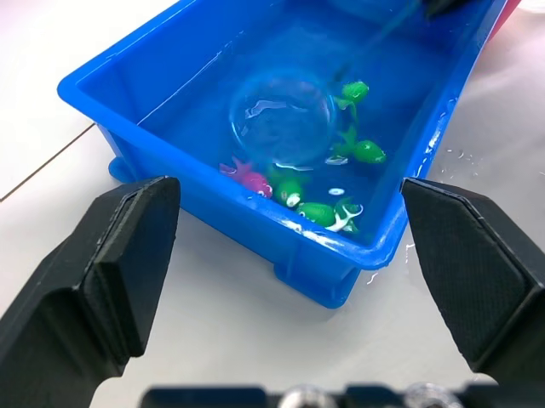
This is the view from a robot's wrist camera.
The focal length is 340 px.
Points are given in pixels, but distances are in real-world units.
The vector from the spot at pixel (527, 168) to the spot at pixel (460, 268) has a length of 28 centimeters.
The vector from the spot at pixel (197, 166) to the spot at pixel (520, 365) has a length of 14 centimeters.
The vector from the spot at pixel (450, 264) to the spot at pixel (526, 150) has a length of 30 centimeters.
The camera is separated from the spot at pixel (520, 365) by 6 centimeters.
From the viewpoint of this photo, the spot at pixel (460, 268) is 7 centimeters away.
